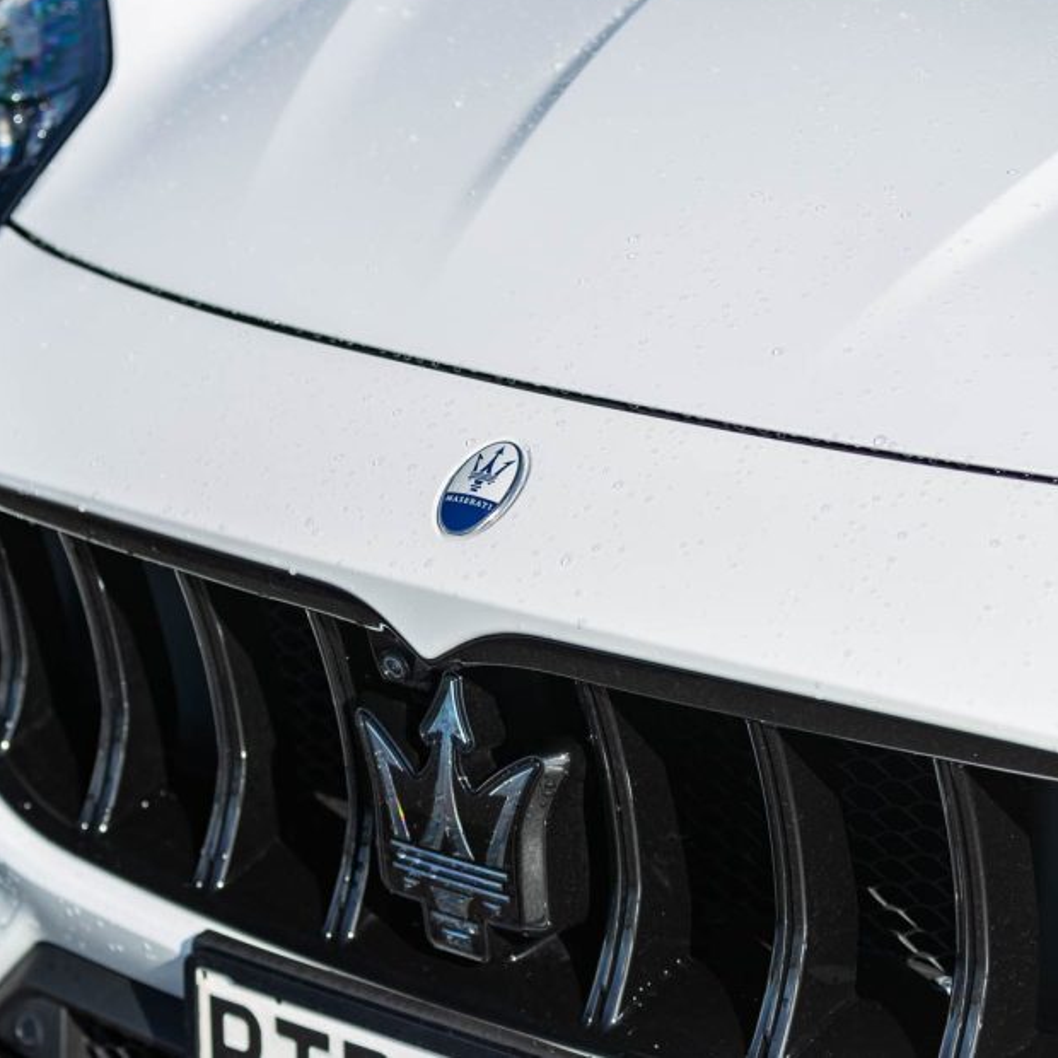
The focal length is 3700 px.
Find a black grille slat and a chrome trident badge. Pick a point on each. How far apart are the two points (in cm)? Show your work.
Black grille slat: at (348, 753), depth ~ 240.3 cm
Chrome trident badge: at (463, 828), depth ~ 232.2 cm
Difference in the image plane ~ 8.2 cm
Depth difference = 240.3 - 232.2 = 8.1 cm
Total distance = sqrt(difference in the image plane**2 + depth difference**2) = sqrt(8.2**2 + 8.1**2) = 11.5 cm
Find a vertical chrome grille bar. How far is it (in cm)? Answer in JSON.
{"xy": [640, 889], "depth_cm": 231.9}
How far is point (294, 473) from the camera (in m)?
2.349
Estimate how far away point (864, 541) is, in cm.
216.5
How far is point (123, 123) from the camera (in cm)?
272.5
